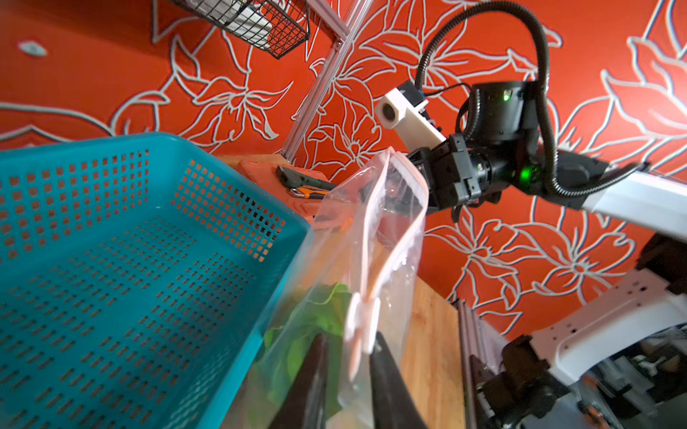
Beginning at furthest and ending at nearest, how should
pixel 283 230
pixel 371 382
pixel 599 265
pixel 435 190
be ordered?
pixel 599 265, pixel 283 230, pixel 435 190, pixel 371 382

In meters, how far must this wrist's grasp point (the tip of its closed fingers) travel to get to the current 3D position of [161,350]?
0.261

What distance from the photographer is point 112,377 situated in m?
0.215

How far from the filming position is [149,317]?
26.0cm

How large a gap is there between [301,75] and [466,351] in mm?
792

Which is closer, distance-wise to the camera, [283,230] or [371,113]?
[283,230]

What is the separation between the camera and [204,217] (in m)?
0.379

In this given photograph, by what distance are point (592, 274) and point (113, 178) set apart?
3.216 ft

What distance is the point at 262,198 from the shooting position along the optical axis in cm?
37.4

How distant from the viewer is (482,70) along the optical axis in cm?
61.5

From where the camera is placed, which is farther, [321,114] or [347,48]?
[321,114]

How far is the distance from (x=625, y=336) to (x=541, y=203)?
34.9 cm

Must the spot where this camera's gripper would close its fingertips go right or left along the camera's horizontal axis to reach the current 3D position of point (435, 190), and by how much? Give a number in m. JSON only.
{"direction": "right", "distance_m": 0.092}

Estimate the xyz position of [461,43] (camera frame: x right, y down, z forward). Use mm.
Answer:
(293, -398, 620)

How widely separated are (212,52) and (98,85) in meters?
0.183

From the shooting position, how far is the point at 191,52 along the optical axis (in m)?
0.417

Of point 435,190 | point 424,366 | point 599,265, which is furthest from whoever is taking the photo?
point 599,265

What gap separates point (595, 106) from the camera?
0.546 meters

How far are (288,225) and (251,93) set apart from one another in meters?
0.377

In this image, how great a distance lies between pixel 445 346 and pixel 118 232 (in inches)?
23.95

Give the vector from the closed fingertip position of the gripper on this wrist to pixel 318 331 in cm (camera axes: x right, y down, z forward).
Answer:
(-1.4, 0.5, 1.9)

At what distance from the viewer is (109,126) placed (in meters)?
0.384

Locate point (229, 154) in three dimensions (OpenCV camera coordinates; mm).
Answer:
(-317, -132, 644)

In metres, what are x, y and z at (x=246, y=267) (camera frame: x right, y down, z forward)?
(-0.161, 0.090, 0.382)

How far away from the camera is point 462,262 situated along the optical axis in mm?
727

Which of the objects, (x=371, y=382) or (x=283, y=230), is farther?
(x=283, y=230)

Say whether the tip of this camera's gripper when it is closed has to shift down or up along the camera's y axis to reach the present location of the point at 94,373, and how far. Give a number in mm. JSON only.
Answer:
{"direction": "down", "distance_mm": 85}
